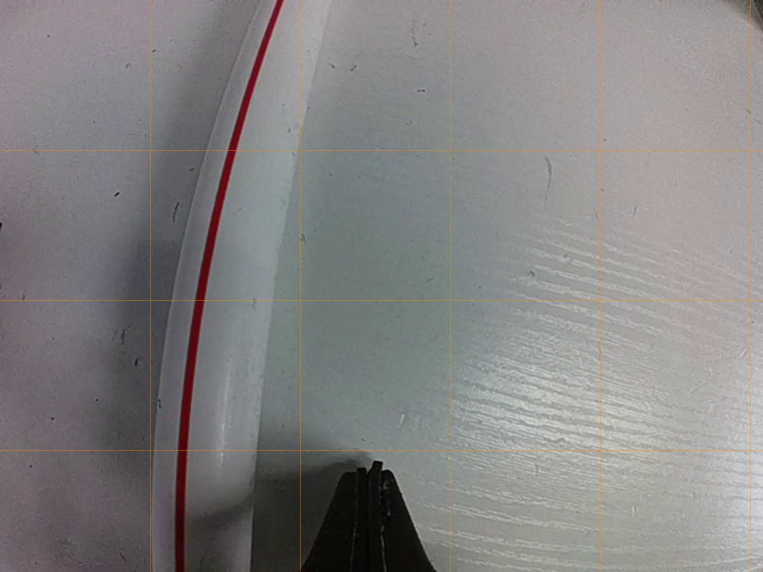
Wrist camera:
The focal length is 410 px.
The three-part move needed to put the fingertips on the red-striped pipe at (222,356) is thirty-nine millimetres to the left, twenty-six millimetres up and eighteen millimetres forward.
